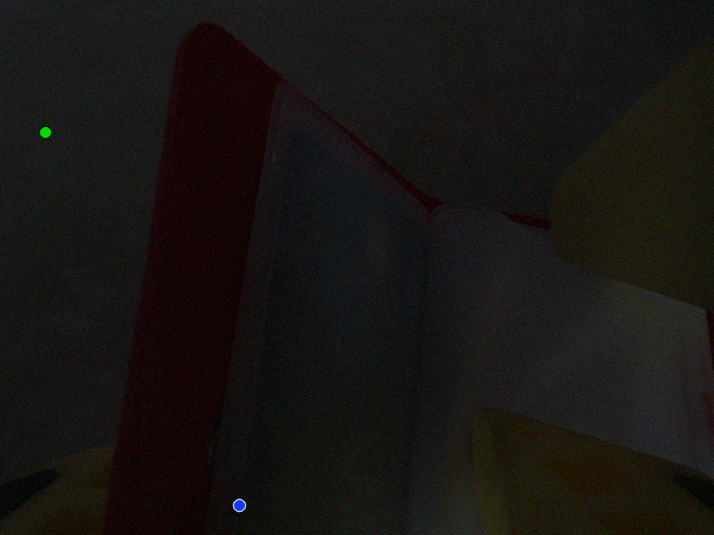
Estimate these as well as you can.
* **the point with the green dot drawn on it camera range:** 4.0 inches
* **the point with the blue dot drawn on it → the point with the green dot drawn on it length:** 3.8 inches
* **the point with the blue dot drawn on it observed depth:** 2.3 inches
